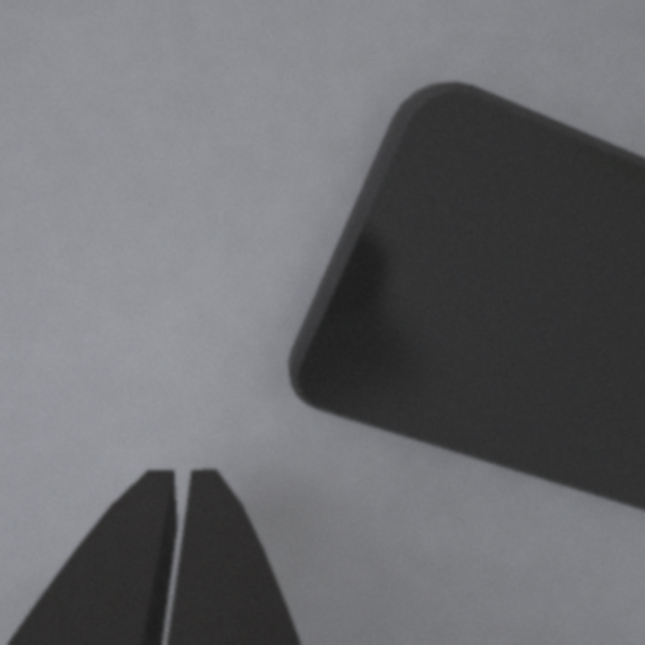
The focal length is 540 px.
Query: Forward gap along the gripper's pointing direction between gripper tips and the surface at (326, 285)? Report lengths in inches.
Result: 1.3
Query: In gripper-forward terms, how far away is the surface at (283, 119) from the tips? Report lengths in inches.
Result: 1.5
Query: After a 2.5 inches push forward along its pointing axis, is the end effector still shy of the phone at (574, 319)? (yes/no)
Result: no
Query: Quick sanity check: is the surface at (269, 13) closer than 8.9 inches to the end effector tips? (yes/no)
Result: yes
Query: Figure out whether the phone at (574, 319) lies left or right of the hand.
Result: right
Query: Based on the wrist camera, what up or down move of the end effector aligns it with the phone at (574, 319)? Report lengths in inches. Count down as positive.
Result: -0.9
